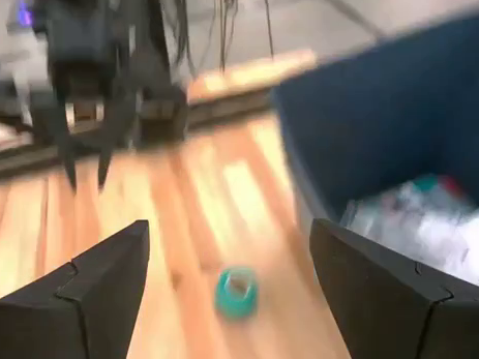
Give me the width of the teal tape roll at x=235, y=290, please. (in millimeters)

51 millimeters

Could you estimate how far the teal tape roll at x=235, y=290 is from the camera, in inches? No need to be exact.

16 inches

